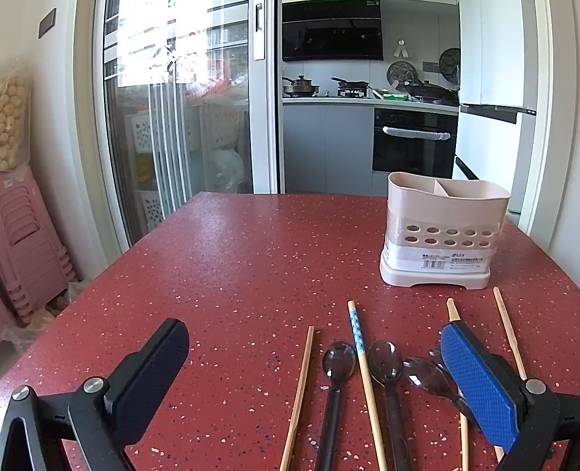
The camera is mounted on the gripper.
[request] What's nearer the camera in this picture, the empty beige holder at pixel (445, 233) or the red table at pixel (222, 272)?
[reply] The nearer to the camera, of the empty beige holder at pixel (445, 233) and the red table at pixel (222, 272), is the empty beige holder.
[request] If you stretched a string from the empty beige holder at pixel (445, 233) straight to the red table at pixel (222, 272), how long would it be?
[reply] The straight-line distance between the empty beige holder at pixel (445, 233) and the red table at pixel (222, 272) is 29.7 centimetres.
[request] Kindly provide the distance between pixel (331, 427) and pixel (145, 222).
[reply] The Euclidean distance from pixel (331, 427) to pixel (145, 222) measures 105.1 centimetres.
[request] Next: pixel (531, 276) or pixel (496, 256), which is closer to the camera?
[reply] Of pixel (531, 276) and pixel (496, 256), nearest the camera position is pixel (531, 276).
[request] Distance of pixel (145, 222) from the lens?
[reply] Pixel (145, 222) appears at a camera distance of 105.3 centimetres.
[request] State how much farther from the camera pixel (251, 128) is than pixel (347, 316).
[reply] Pixel (251, 128) is more remote from the camera than pixel (347, 316) by 38.8 centimetres.
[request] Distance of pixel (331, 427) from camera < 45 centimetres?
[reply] yes
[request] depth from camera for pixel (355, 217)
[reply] Seen from the camera, pixel (355, 217) lies at a depth of 57.4 centimetres.
